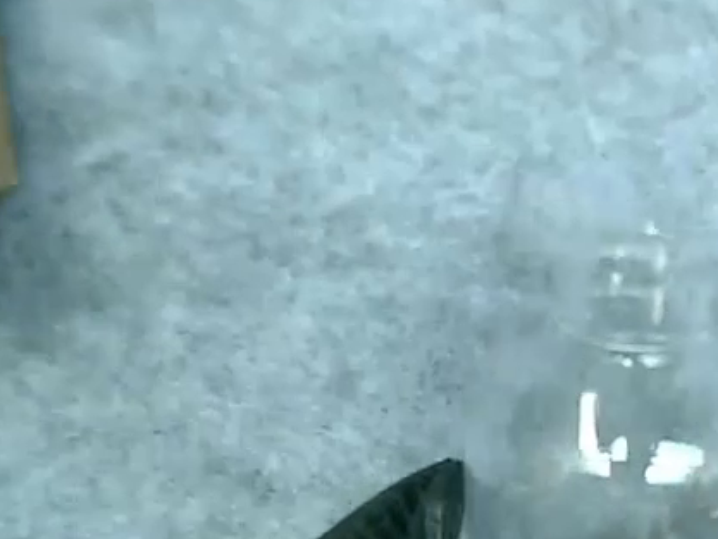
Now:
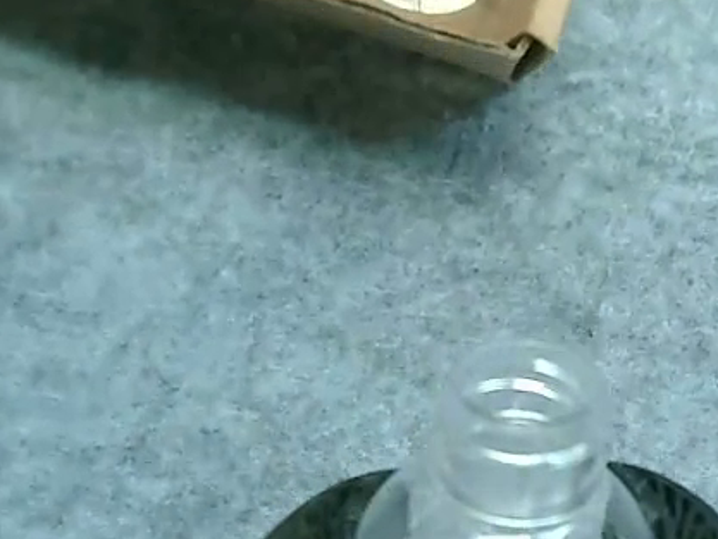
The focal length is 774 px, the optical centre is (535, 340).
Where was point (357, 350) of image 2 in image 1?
out of view
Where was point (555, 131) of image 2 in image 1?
[104, 233]
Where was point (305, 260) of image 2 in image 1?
out of view
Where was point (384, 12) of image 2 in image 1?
out of view
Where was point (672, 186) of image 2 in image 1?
[312, 279]
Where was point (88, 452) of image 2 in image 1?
out of view
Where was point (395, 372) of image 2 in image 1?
out of view
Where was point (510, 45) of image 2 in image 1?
out of view
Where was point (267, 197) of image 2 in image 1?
out of view
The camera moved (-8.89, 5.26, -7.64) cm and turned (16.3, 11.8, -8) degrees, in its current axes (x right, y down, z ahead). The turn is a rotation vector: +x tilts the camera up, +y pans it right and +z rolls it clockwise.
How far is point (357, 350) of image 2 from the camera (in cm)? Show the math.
In image 1: out of view, so can't triangulate
Estimated depth ≈ 18.0 cm
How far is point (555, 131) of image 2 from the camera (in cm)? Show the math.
In image 1: (104, 233)
Lens distortion: small
With the camera's turn undone = (104, 233) rotated by (-16.3, -11.8, 8) degrees = (-122, 375)
Shift in x = -122 − 555 = -677 px
Pixels from centre = -122 − 535 = -657 px
Depth = (focal length × move right − pixels from centre × move ahead) ÷ shift = (774 × (-8.89) − (-657) × (-7.64)) ÷ (-677) = (-6880.86 − 5019.48) ÷ (-677) = -11900.34 ÷ (-677) = 17.6 cm
